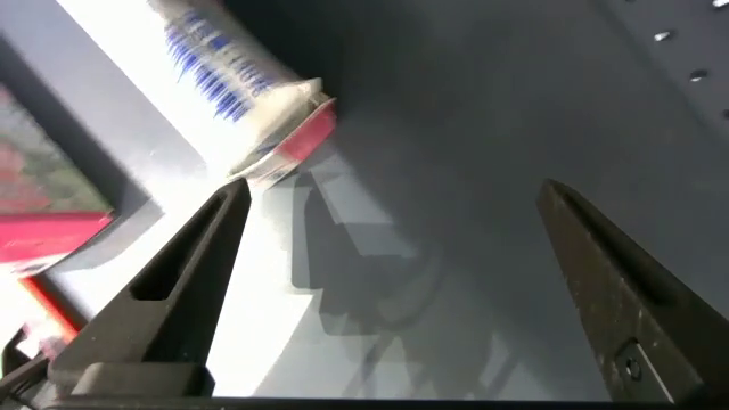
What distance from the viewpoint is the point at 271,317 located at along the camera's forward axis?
17.6 centimetres

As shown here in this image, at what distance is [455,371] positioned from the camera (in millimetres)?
182

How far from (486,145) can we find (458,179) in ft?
0.075

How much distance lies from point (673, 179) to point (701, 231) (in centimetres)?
3.1

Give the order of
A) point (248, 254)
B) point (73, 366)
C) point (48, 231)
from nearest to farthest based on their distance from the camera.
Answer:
1. point (73, 366)
2. point (48, 231)
3. point (248, 254)

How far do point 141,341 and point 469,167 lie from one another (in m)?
0.158

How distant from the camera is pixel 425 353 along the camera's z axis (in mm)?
181

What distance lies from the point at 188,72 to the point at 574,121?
18.0 centimetres

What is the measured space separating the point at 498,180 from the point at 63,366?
177 mm

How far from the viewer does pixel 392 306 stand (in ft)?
0.592

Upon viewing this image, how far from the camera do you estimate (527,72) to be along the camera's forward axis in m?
0.191

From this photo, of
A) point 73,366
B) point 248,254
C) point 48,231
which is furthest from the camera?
point 248,254

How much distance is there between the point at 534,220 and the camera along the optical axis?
189 mm

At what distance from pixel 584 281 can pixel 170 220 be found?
0.543 feet

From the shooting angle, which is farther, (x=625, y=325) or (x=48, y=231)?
(x=48, y=231)

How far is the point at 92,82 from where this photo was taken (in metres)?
0.170

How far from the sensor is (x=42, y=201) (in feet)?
0.445

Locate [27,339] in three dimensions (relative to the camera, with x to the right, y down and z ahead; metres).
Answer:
(-0.153, 0.062, 0.167)

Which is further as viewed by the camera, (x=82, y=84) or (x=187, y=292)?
(x=82, y=84)

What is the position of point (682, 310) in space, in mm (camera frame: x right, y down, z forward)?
(64, 21, 74)

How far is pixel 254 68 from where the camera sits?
0.128 m

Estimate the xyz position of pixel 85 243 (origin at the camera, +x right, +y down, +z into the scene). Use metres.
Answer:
(-0.127, 0.018, 0.167)

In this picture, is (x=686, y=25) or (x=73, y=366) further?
(x=686, y=25)
